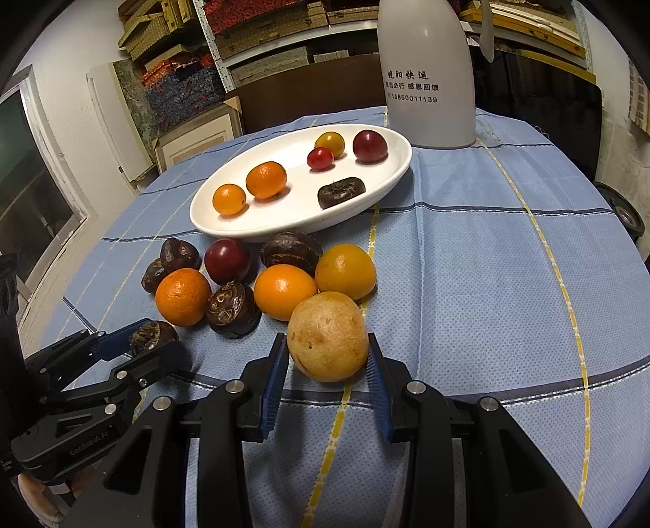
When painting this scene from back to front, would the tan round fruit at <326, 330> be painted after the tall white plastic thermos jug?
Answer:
yes
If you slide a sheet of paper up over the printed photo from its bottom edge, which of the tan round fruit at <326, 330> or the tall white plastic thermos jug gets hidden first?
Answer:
the tan round fruit
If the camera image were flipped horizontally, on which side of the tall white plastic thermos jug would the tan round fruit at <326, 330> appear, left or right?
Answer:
right
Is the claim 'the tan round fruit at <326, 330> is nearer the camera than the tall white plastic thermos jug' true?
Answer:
yes
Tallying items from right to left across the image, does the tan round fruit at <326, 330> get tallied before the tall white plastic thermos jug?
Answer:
no
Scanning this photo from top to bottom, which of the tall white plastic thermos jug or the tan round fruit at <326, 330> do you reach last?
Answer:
the tan round fruit
